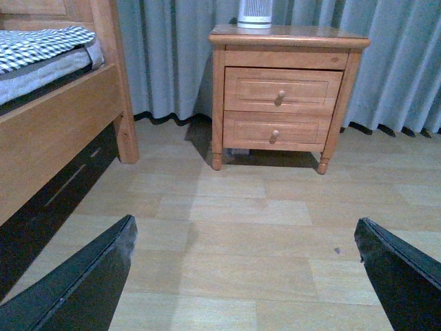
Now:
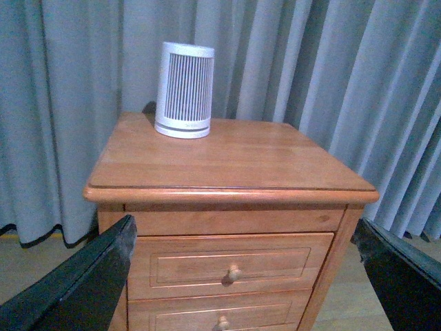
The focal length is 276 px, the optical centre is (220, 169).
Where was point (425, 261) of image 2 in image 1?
on the gripper
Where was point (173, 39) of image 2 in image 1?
out of view
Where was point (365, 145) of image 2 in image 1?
out of view
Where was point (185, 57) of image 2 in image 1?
out of view
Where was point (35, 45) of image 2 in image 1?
out of view
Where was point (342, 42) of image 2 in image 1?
out of view
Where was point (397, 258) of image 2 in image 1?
on the gripper
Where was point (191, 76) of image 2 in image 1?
out of view
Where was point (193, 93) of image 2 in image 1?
out of view
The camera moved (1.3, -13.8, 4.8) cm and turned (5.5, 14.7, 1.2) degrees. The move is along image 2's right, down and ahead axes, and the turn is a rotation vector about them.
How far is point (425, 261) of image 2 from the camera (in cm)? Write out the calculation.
Same point in image 1: it moves with the camera, so can't triangulate
Depth by eye ≈ 7.6 cm
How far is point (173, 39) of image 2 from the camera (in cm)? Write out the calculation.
Same point in image 1: out of view, so can't triangulate
Depth by eye ≈ 68.3 cm
